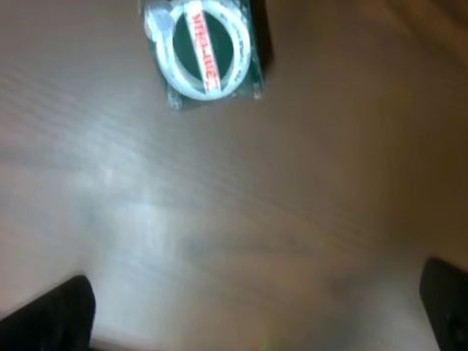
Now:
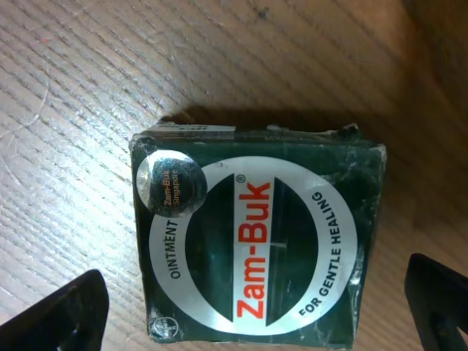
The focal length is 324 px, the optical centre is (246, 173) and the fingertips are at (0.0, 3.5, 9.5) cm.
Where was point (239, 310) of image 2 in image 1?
[207, 86]
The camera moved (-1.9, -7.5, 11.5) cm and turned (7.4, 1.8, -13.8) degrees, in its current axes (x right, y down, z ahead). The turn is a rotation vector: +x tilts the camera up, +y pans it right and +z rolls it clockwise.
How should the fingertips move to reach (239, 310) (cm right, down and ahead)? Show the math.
In image 1: (207, 86)
Lens distortion: small
Corrected for the turn = (207, 86) rotated by (-7.4, -1.8, 13.8) degrees = (214, 121)
Parallax in y = 121 - 310 = -189 px
Pixels from centre = 121 - 173 = -52 px
Depth = (focal length × move down - pixels from centre × move ahead) / parallax = (324 × (-7.5) - (-52) × 11.5) / (-189) = (-2430 - (-598)) / (-189) = -1832 / (-189) = 9.7 cm
Right of the camera = (x - centre x) × depth / focal length = (239 - 246) × 9.7 / 324 = -0.2 cm
Down from the camera = (y - centre y) × depth / focal length = (310 - 173) × 9.7 / 324 = 4.1 cm
From the fingertips = (right, down, depth) - fingertips = (-0.2, 4.1, 9.7) - (0.0, 3.5, 9.5) = (-0.2, 0.6, 0.2) cm
Between the fingers? yes
